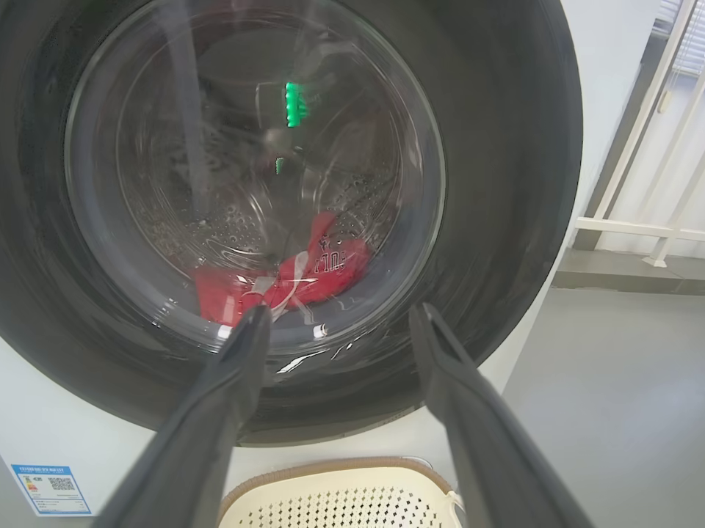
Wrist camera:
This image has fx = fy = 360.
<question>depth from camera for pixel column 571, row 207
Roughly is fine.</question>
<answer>285 millimeters</answer>
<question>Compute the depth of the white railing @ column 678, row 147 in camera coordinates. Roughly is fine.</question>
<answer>1327 millimeters</answer>
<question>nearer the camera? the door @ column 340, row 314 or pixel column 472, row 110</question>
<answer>pixel column 472, row 110</answer>
